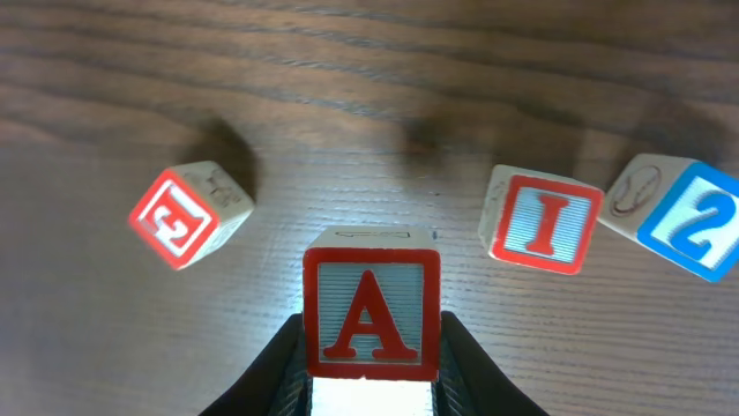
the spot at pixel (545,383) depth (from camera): 16.4 cm
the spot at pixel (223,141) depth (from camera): 16.6 cm
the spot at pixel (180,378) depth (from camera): 19.5 cm
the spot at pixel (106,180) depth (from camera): 17.9 cm
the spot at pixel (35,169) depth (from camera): 18.4 cm
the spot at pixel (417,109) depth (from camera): 15.0 cm
